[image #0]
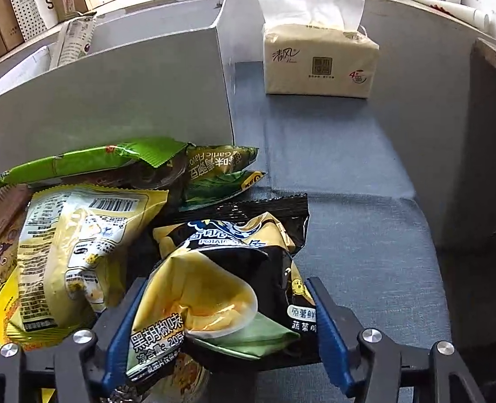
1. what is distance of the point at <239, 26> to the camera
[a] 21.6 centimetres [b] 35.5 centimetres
[b] 35.5 centimetres
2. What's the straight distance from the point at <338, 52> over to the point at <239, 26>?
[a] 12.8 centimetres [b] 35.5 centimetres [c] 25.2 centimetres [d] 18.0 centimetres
[d] 18.0 centimetres
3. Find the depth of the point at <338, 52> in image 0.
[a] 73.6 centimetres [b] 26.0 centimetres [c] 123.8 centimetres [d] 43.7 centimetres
[b] 26.0 centimetres
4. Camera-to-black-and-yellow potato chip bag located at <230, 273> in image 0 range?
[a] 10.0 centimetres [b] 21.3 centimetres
[a] 10.0 centimetres
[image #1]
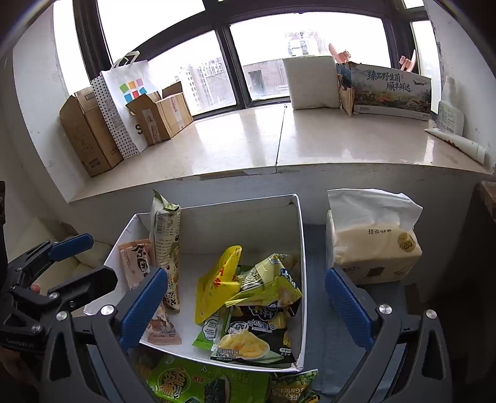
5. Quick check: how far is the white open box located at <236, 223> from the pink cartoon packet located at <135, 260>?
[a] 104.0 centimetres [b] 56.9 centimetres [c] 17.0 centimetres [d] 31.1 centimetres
[c] 17.0 centimetres
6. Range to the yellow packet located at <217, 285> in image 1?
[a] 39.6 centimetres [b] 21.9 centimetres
[b] 21.9 centimetres
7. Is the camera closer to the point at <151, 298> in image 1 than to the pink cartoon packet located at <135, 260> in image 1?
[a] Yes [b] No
[a] Yes
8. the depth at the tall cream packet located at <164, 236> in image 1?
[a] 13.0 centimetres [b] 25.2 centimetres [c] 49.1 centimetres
[b] 25.2 centimetres
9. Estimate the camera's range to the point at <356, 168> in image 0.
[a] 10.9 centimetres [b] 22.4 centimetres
[b] 22.4 centimetres
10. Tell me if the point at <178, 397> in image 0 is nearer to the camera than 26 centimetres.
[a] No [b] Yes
[b] Yes
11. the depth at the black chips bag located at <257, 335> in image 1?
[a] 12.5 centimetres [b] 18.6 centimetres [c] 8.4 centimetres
[b] 18.6 centimetres
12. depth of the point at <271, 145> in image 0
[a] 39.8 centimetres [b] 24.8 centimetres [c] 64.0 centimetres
[b] 24.8 centimetres
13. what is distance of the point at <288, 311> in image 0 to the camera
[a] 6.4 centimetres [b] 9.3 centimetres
[b] 9.3 centimetres
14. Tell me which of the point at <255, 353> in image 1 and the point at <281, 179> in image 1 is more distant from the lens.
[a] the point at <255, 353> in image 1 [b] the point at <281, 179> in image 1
[b] the point at <281, 179> in image 1
